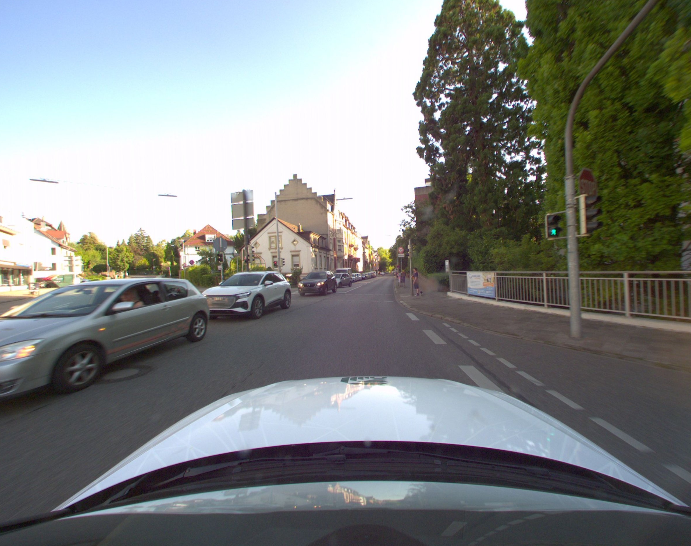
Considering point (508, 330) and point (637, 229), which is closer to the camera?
point (508, 330)

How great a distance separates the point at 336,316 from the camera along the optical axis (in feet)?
32.5

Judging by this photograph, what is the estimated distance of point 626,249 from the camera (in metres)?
6.49

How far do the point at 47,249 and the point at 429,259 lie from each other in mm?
59000

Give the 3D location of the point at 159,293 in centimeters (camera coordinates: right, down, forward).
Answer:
(-411, 45, 648)

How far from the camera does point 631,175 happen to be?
7.17 m

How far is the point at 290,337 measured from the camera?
6.78m

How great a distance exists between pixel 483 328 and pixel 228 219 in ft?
55.0

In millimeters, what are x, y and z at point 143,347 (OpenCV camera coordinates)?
(-3458, 1256, 5049)

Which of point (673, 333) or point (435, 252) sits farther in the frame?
point (435, 252)

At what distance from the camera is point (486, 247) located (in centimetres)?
1614

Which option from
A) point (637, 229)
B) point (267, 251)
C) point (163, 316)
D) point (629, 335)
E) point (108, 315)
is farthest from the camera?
point (267, 251)

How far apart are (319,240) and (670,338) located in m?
44.8

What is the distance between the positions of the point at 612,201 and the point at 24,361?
37.5 ft

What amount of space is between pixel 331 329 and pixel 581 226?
628 centimetres

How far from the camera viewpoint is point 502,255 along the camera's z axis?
11311 millimetres

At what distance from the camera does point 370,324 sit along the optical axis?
8.33 metres

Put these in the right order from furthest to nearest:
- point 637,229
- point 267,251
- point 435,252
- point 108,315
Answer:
1. point 267,251
2. point 435,252
3. point 637,229
4. point 108,315

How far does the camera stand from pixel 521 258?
488 inches

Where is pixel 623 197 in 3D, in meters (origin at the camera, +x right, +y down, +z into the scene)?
(6.96, -1.87, 6.69)

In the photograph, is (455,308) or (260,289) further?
(455,308)

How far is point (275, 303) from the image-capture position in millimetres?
11078

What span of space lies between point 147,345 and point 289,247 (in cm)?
3812
